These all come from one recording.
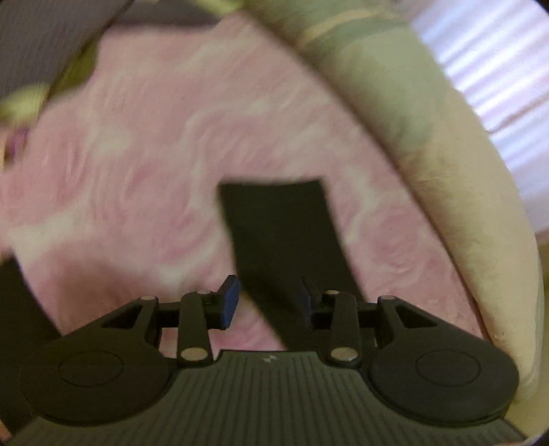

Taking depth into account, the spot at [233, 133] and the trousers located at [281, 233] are 129 mm apart.
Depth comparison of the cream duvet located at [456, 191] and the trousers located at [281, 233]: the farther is the cream duvet.
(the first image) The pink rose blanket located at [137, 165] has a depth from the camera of 225 mm.
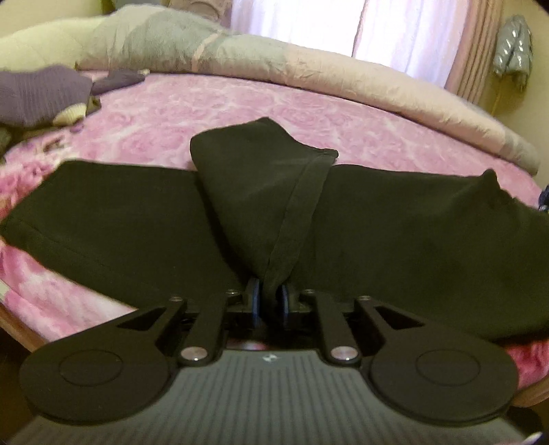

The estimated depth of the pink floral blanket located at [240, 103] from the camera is 493 mm.
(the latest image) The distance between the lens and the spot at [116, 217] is 194 mm.
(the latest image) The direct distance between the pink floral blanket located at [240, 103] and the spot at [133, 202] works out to 369 mm.
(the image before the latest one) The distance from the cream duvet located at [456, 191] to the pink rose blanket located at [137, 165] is 485 mm.
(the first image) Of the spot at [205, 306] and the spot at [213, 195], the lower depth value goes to the spot at [205, 306].
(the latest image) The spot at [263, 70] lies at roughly 648 mm from the camera.
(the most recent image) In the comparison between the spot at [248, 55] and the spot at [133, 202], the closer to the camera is the spot at [133, 202].
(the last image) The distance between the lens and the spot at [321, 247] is 173 mm.
